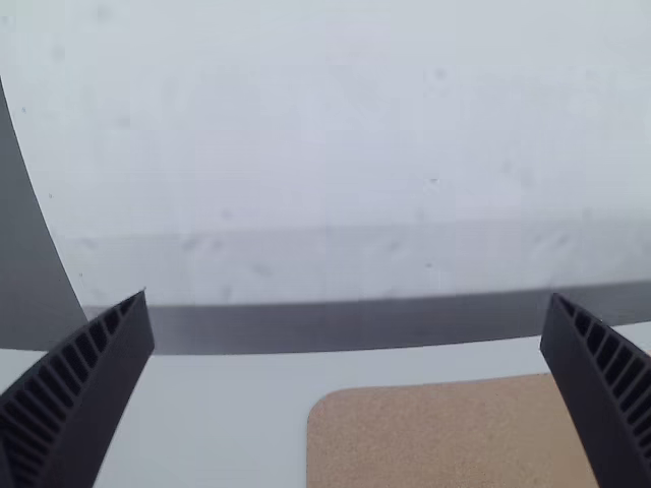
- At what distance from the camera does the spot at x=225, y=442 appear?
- 457 millimeters
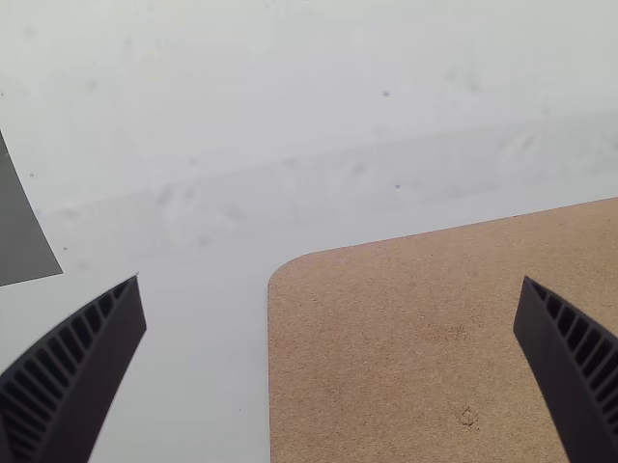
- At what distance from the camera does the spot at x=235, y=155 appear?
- 732 millimeters
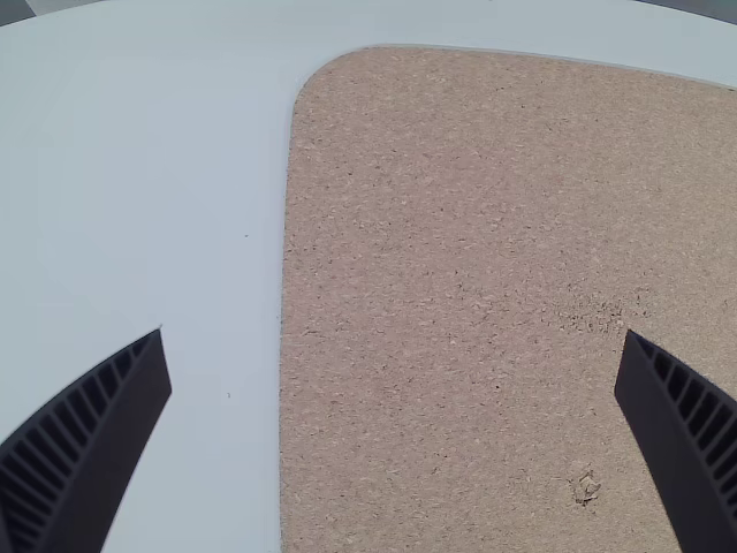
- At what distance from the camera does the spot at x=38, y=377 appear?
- 231 millimeters
